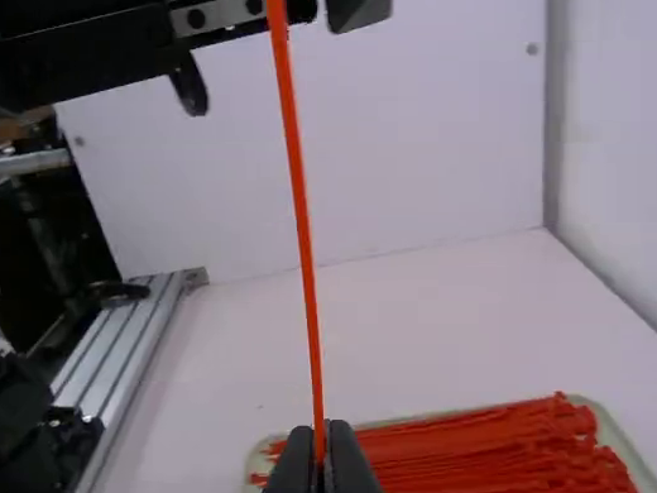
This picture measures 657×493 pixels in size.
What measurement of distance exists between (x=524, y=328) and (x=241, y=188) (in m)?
0.492

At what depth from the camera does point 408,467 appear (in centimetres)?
48.0

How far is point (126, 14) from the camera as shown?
14.8 centimetres

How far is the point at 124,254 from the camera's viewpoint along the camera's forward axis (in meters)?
0.886

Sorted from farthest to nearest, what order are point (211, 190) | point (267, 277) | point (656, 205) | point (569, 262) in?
point (267, 277), point (211, 190), point (569, 262), point (656, 205)

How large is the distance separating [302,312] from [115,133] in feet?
1.370

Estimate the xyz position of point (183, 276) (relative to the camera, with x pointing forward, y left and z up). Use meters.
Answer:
(0.883, 0.260, -0.054)

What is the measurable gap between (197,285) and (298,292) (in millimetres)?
207

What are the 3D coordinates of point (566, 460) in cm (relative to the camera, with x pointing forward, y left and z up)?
(45.1, -22.0, -19.8)

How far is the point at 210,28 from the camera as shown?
16.7 centimetres

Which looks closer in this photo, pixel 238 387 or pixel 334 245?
pixel 238 387

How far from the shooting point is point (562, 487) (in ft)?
1.414

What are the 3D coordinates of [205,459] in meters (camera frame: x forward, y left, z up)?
(0.538, 0.137, -0.237)

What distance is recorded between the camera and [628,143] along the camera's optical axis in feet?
2.129

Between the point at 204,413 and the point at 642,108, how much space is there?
654mm

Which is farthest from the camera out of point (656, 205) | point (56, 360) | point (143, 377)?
point (56, 360)

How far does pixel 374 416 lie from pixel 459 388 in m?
0.104

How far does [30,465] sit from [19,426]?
0.169ft

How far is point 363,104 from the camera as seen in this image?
2.603 ft

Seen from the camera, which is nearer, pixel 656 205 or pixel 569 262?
pixel 656 205

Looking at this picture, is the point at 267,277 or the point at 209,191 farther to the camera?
the point at 267,277

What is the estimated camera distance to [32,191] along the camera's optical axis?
6.219 feet

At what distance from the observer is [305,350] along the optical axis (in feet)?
2.257
